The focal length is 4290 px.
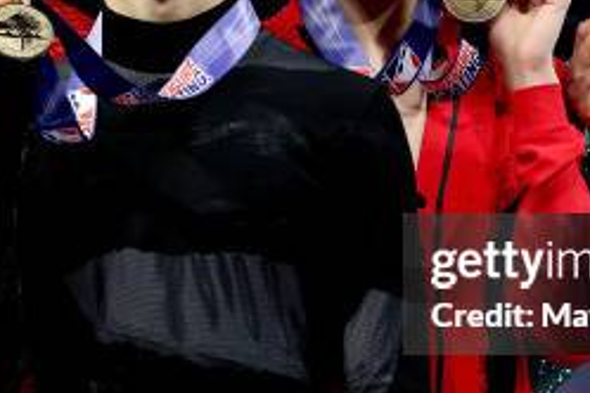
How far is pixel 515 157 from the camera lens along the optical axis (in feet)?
23.8

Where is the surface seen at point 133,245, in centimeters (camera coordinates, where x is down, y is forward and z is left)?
(8, 690, 26)

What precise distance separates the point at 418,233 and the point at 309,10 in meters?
0.65

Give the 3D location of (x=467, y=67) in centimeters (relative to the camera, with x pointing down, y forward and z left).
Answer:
(-22, 741, -30)

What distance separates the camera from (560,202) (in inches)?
284

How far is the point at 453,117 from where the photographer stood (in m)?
7.48

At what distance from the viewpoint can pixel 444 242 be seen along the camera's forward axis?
7.30 metres

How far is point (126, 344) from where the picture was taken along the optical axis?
22.5 ft

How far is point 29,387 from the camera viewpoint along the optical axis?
7.43m

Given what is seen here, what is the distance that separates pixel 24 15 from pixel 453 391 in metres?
1.17

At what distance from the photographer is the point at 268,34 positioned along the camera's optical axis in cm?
716

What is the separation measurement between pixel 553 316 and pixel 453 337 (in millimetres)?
243

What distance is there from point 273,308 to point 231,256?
0.36 ft

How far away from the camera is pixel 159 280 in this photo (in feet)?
22.6

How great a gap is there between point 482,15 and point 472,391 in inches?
26.1

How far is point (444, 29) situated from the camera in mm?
7482

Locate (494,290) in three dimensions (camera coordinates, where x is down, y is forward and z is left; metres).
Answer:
(0.16, 7.39, -0.34)
